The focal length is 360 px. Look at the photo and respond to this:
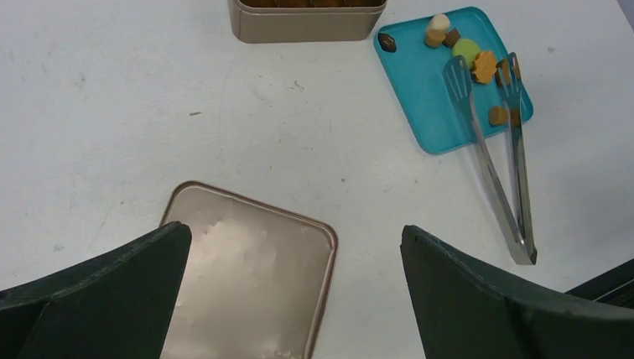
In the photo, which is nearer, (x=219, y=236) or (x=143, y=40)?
(x=219, y=236)

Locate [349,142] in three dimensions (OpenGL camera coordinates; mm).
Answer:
(39, 45, -443)

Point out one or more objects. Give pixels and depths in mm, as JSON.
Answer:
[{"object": "flat matte lid", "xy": [246, 296], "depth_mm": 368}]

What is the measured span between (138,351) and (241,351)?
0.278m

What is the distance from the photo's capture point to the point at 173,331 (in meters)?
0.344

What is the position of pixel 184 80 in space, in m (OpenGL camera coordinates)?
(-0.153, 0.114, -0.415)

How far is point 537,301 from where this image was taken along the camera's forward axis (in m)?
0.072

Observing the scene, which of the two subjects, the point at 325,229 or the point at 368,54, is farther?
the point at 368,54

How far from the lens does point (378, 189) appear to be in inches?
17.16

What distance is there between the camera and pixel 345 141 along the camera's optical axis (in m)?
0.442

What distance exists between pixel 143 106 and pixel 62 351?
37.2 cm

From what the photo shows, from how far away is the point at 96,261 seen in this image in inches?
3.84

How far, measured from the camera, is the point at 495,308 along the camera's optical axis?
76 mm

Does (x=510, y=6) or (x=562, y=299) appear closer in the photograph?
(x=562, y=299)

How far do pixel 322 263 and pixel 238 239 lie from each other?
9.5 centimetres

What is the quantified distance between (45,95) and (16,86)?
29mm

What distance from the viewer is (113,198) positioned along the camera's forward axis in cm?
36.5

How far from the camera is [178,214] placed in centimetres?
37.4
